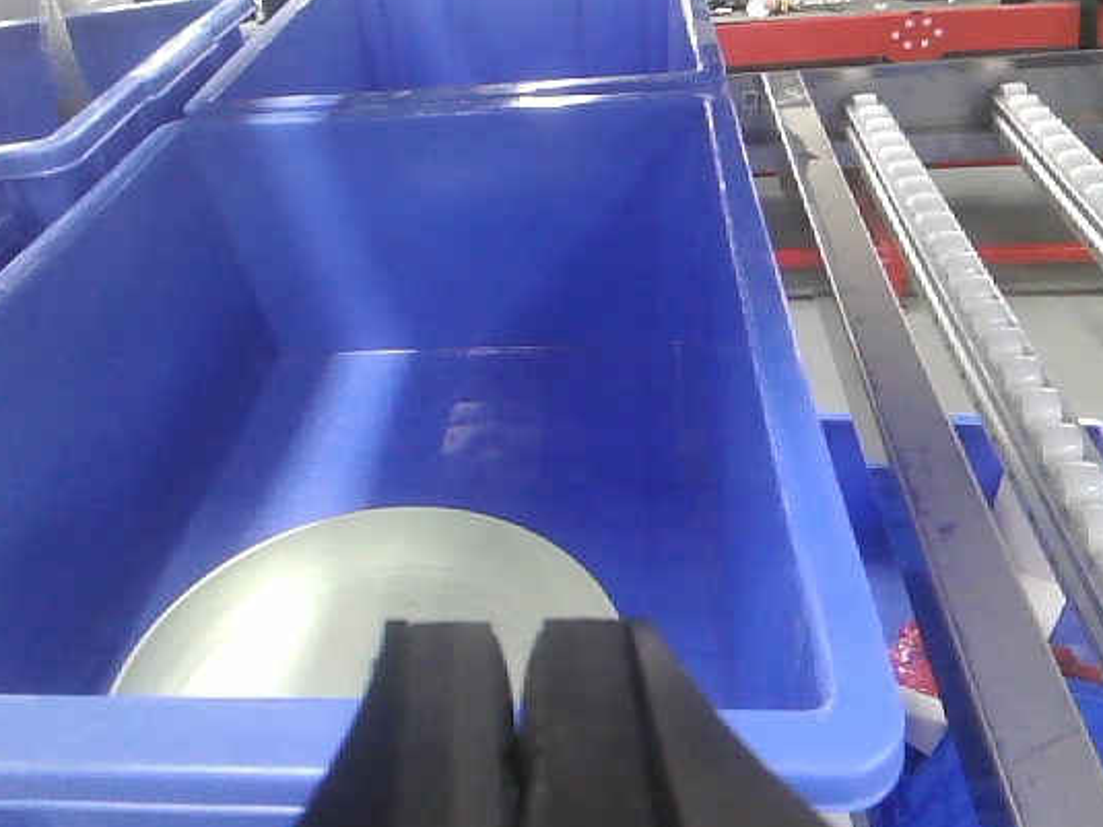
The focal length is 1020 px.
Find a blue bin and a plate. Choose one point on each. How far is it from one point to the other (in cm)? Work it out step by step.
Blue bin: pixel (252, 347), depth: about 69.9 cm
Plate: pixel (283, 621), depth: about 45.5 cm
Gap across the image: about 15.8 cm
Depth gap = 69.9 - 45.5 = 24.4 cm
Distance = sqrt(gap across the image^2 + depth gap^2) = sqrt(15.8^2 + 24.4^2) = 29.1 cm
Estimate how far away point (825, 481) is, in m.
0.311
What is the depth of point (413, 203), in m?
0.652
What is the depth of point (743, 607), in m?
0.415
